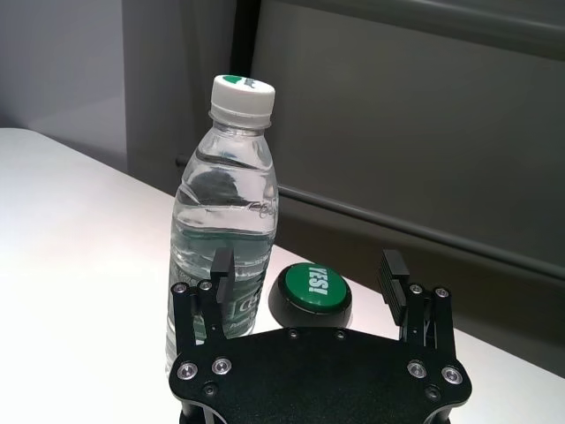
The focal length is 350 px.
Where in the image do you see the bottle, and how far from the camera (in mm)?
(225, 221), 169 mm

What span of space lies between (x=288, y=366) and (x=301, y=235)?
33.84 inches

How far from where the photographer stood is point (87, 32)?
0.476 m

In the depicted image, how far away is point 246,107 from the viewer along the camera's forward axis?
15.3 cm

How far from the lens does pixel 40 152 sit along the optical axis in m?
0.537

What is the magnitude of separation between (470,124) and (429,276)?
1.269 feet

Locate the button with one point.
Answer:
(311, 290)

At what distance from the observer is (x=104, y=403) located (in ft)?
0.784

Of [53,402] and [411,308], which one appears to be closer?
[411,308]

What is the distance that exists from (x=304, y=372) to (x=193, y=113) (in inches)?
27.29

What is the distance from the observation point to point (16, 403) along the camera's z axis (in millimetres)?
229

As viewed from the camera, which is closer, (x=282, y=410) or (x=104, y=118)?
(x=282, y=410)

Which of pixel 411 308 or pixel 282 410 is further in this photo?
pixel 411 308

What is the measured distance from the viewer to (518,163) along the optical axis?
2.296ft

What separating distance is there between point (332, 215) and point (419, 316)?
769mm

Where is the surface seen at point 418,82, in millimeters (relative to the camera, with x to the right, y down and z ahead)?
(267, -267, 693)

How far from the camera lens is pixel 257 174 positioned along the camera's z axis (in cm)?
17.1

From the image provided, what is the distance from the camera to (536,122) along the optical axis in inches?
25.97

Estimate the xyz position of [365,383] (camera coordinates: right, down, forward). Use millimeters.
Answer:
(22, 46, 95)
